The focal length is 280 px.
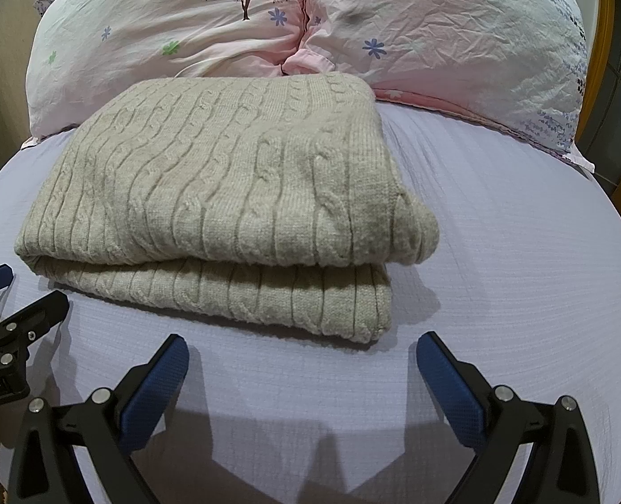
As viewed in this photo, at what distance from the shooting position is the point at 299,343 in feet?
0.364

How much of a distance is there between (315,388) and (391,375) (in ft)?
0.106

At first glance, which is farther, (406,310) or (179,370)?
(406,310)

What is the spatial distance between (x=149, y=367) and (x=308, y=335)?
0.215 feet

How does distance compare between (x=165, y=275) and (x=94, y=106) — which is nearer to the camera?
(x=165, y=275)

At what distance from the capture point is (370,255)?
89 mm

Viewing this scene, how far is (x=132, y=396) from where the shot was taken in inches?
2.40

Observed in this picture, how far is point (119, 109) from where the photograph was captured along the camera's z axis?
134 mm

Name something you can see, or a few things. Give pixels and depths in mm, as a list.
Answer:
- sheet (506,261): 141 mm

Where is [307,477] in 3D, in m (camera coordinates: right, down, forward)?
(0.000, 0.083, 0.076)

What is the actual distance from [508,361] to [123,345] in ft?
0.623

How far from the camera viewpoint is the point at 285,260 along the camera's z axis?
0.091 m

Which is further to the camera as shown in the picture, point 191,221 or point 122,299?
point 122,299

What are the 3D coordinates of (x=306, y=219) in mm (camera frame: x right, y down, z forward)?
(-1, -10, 85)

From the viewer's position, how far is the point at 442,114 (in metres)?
0.276

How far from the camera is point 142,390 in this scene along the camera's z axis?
0.066 m

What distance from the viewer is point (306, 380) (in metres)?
0.101

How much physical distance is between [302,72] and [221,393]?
31.4 centimetres
